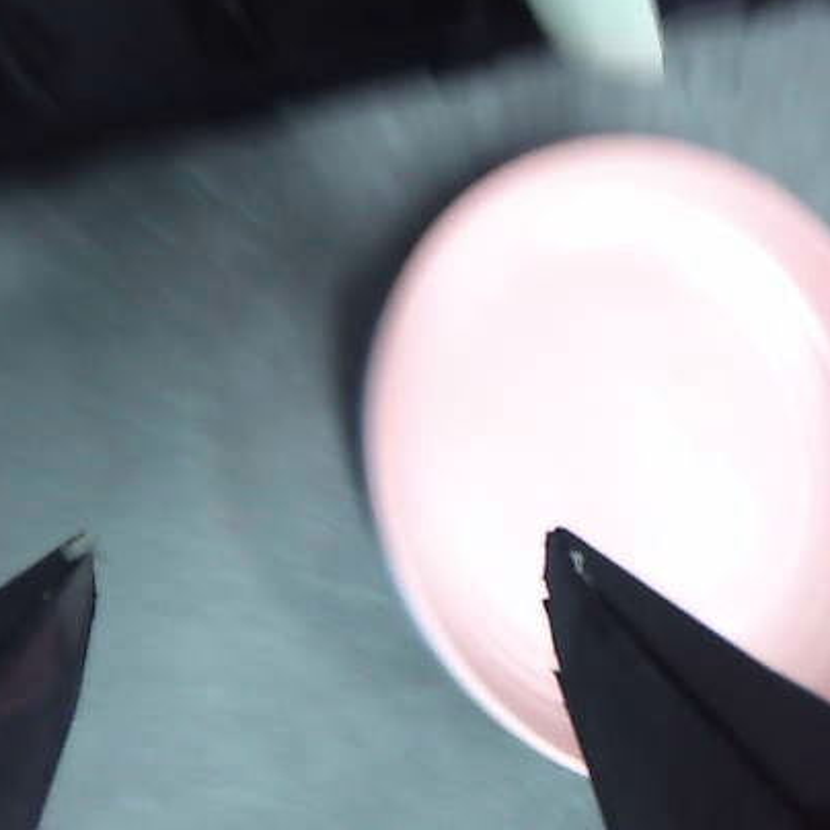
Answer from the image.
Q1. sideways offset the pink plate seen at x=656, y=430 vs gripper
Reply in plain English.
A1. Best guess: 11.6 cm right.

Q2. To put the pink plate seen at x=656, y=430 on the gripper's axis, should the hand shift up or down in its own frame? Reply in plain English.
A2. It's down in the gripper's frame.

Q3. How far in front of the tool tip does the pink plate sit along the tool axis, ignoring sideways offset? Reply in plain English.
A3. Estimated 18.9 cm.

